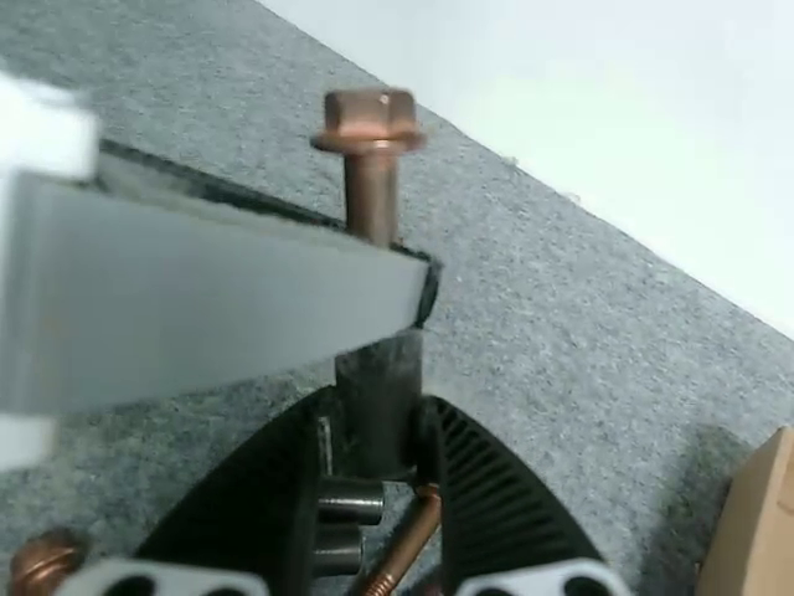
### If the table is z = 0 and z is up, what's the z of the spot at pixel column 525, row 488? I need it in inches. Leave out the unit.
4.9

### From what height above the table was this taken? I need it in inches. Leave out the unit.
8.0

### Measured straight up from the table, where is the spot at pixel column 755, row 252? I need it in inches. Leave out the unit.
1.5

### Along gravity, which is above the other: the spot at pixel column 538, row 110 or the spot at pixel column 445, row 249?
spot at pixel column 538, row 110

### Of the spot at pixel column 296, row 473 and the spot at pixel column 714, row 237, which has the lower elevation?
spot at pixel column 714, row 237

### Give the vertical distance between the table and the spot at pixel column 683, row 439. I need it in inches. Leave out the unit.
0.0

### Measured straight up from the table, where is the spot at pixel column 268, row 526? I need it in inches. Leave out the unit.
4.7

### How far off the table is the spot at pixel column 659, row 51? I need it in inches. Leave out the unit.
5.0

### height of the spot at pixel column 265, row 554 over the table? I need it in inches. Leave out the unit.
4.8

